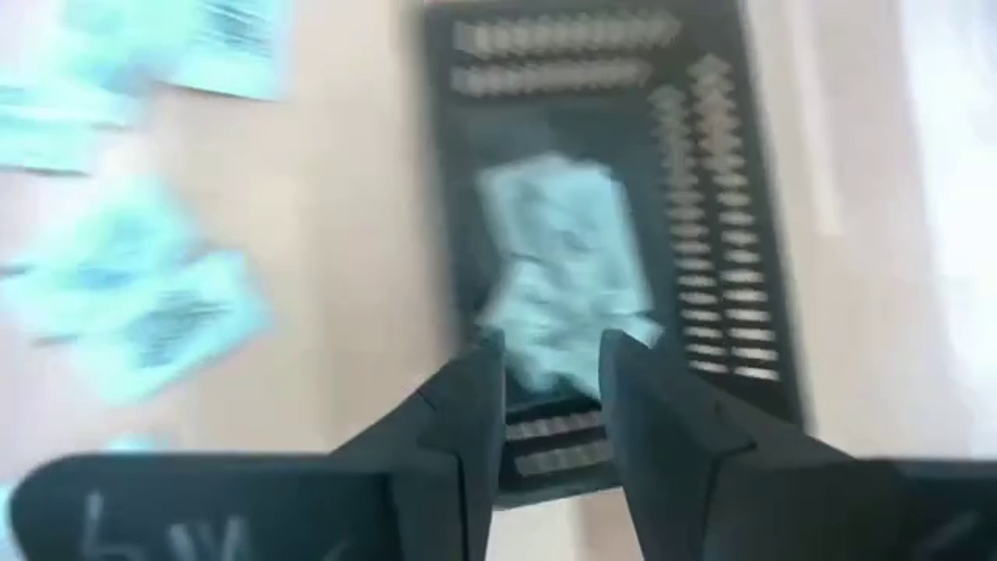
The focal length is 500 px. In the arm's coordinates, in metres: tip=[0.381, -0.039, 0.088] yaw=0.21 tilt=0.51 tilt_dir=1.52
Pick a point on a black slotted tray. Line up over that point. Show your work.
Black slotted tray: at (608, 83)
Spot straight below the gripper: (499, 361)
Gap right in the picture ≈ 0.047 m
Gap up in the picture ≈ 0.113 m
Picture right, in the arm's axes = (cos(yaw), sin(yaw)) = (cos(0.21), sin(0.21)) = (0.978, 0.208)
Picture up, in the arm's axes = (-sin(yaw), cos(yaw)) = (-0.208, 0.978)
Move = gap right × picture right + gap up × picture up = 0.047 × (0.978, 0.208) + 0.113 × (-0.208, 0.978) = (0.022, 0.120) m
Goal = tip + move = (0.381, -0.039) + (0.022, 0.120) = (0.403, 0.081) m
Length of the move = √(0.022² + 0.120²) = 0.122 m
Lined up to begin with (within 0.02 m)? 0.122 ≥ 0.02, so no
